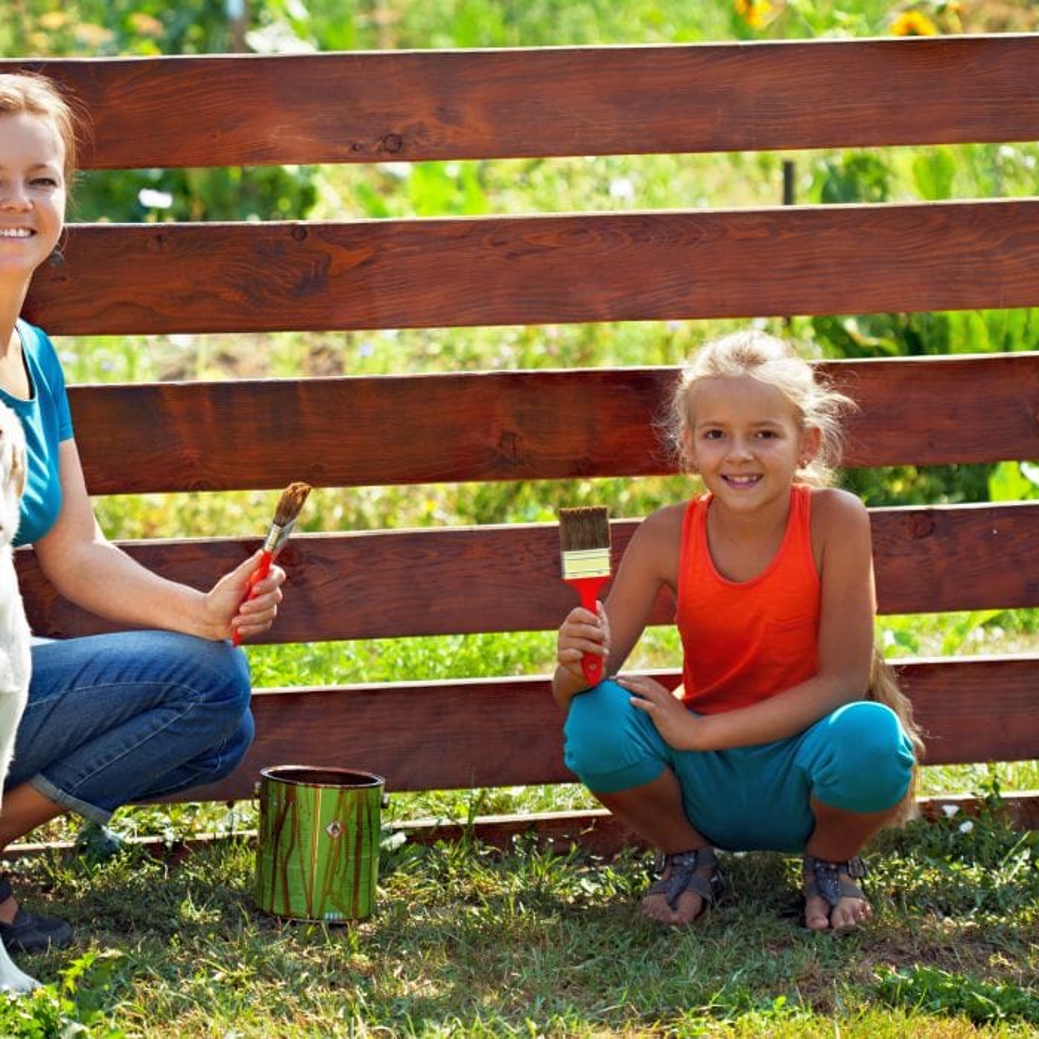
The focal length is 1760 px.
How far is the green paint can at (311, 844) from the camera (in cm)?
388.5
